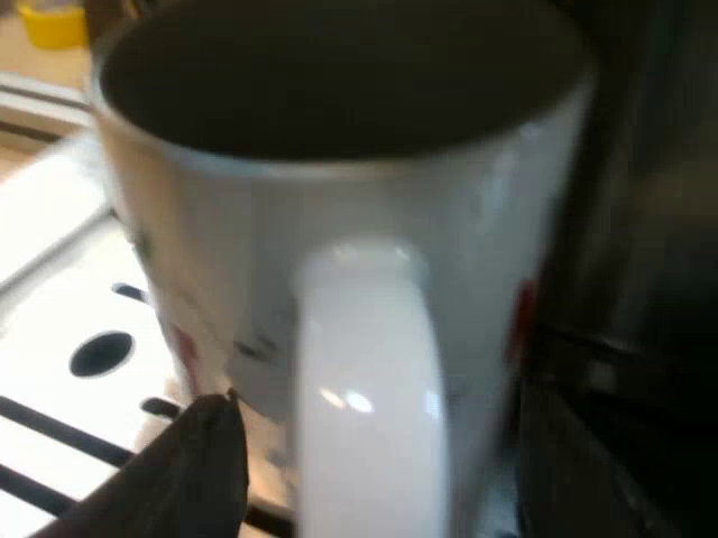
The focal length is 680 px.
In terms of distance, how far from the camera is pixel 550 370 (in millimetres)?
192

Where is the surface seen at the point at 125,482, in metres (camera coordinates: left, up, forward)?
(0.032, -0.026, 0.090)

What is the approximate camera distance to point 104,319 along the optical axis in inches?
8.17

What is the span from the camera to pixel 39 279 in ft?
0.73

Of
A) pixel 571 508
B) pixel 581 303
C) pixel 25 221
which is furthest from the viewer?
pixel 25 221

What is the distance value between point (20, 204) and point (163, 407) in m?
0.13

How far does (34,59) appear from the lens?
0.46 m

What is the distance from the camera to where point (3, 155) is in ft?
1.16

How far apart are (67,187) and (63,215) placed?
19mm

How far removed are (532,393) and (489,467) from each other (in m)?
0.07

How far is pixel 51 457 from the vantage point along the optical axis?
172mm

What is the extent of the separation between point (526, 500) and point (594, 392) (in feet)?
0.29

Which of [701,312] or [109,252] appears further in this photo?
[109,252]

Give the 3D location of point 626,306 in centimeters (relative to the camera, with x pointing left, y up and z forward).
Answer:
(-6.7, -0.7, 18.1)

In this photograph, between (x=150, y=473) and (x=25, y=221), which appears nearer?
(x=150, y=473)

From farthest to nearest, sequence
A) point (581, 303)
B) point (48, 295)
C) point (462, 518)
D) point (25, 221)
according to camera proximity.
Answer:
point (25, 221) > point (48, 295) > point (581, 303) > point (462, 518)

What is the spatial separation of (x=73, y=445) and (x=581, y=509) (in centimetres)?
13.5

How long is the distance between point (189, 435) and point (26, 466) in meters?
0.09

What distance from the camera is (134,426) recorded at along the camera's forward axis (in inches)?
7.02

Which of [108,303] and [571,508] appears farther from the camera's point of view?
[108,303]

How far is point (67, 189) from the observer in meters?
0.27

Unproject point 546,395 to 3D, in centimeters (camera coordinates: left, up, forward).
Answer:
(-2.6, -1.7, 10.0)

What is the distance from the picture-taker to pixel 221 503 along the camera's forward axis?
4.50 inches
